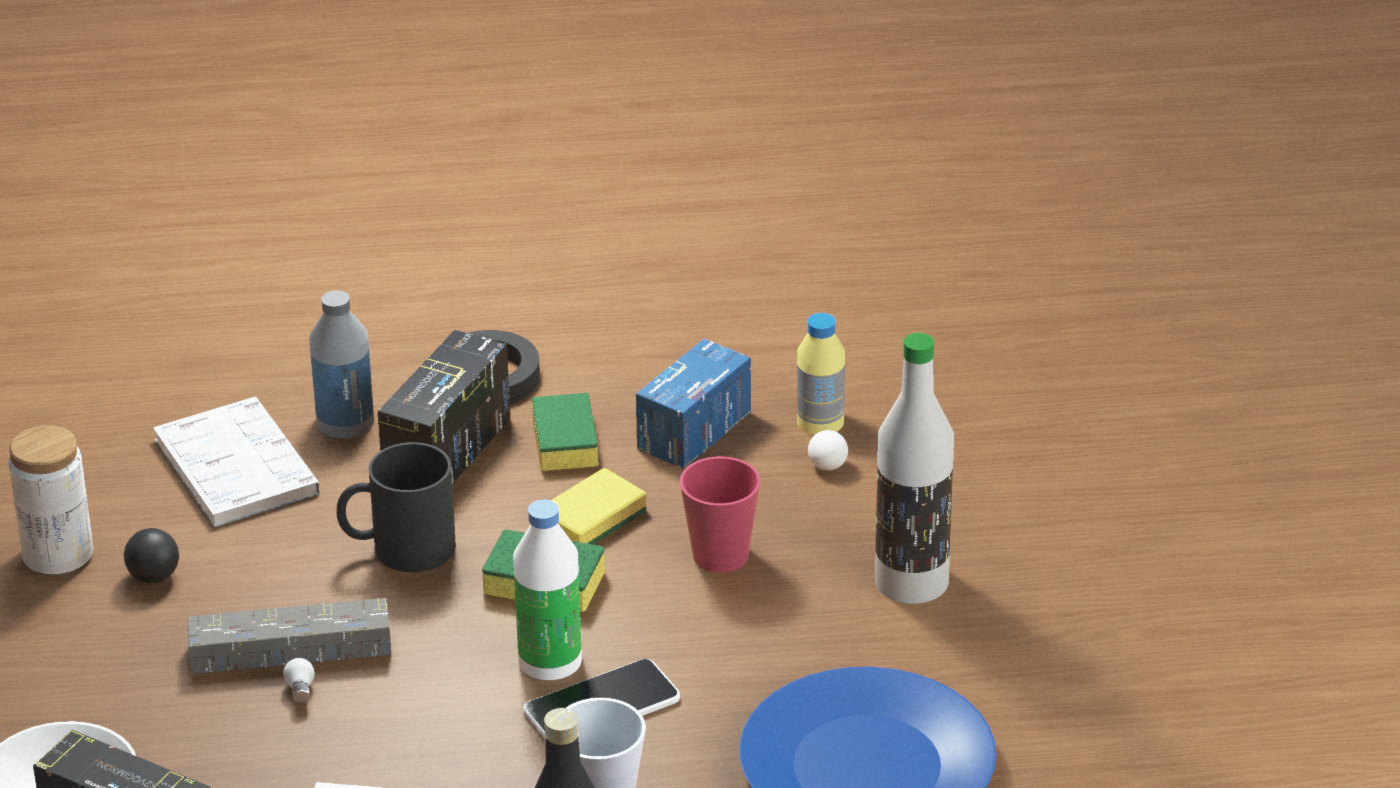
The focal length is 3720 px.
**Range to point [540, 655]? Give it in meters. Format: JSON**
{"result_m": 3.70}

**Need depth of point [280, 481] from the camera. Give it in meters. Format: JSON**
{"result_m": 3.96}

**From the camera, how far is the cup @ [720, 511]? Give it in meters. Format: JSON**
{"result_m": 3.79}

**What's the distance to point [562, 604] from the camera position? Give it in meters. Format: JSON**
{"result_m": 3.66}

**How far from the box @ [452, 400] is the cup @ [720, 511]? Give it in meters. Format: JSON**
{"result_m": 0.33}

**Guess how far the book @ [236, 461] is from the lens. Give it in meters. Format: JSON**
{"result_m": 3.98}

